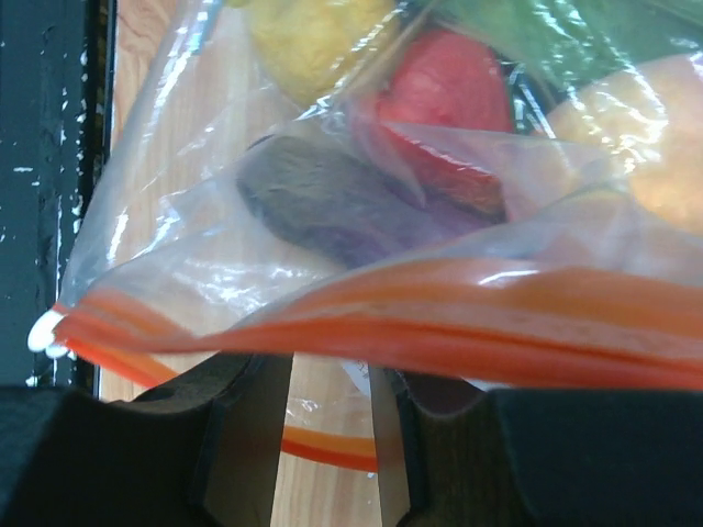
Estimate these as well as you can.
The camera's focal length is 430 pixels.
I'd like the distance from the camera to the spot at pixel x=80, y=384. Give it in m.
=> 0.210 m
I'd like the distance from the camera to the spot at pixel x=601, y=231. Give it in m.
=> 0.193 m
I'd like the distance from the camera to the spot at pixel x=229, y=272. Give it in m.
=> 0.203 m
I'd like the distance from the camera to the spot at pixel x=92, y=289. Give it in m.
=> 0.204 m
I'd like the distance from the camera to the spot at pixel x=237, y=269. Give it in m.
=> 0.202 m
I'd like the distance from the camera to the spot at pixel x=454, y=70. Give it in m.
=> 0.187 m
